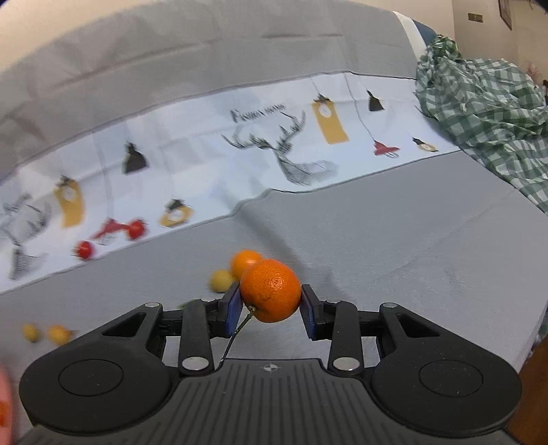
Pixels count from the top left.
What's farther from the viewpoint: the spot at 172,90 or the spot at 418,250? -> spot at 172,90
Estimate the distance that separates the spot at 172,90 and the spot at 407,304. Answer in centimeters. Just the number. -> 56.8
What distance separates the spot at 459,221 from the camera (centimeters)? Just the number. -> 33.1
